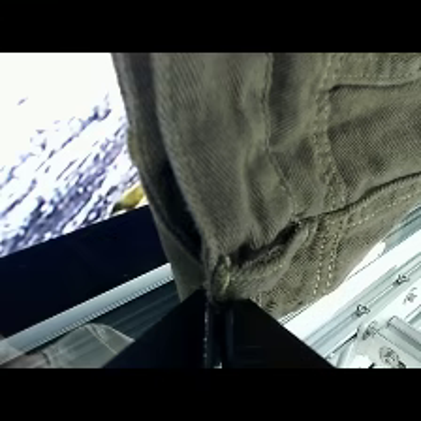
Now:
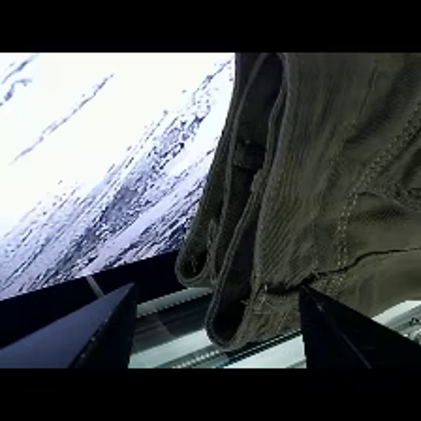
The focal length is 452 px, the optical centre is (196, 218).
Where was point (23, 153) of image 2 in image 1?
out of view
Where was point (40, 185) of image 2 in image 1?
out of view
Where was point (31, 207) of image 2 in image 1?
out of view
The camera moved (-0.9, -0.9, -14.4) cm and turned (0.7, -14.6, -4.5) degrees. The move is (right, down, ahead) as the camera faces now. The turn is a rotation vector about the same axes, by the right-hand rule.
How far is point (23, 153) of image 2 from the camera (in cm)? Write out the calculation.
Match in image 1: out of view, so can't triangulate
Depth ≈ 25.3 cm
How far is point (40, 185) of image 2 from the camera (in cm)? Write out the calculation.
Match in image 1: out of view, so can't triangulate
Depth ≈ 26.6 cm
